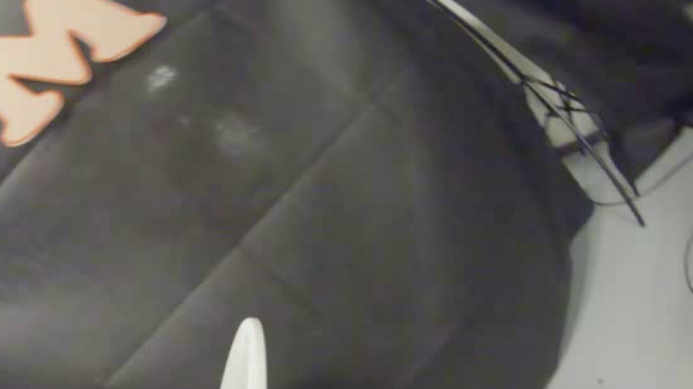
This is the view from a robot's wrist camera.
The picture puts the spot at pixel (348, 373) at a depth of 587 mm.
In the real scene, the spot at pixel (525, 77) and the spot at pixel (558, 287) are separated by 542 mm, point to point.
The vector from the spot at pixel (108, 368) to the spot at pixel (326, 157) has a length of 502 mm.
Relative to the camera, the spot at pixel (558, 287) sits at a depth of 764 mm.
The camera sees the spot at pixel (108, 368) at a depth of 483 mm.
The distance separating the spot at pixel (206, 215) and the spot at pixel (281, 190) is roughly 119 mm.
The spot at pixel (281, 190) is at a depth of 617 mm.
The distance from the camera to the spot at pixel (206, 215) is 577 mm.
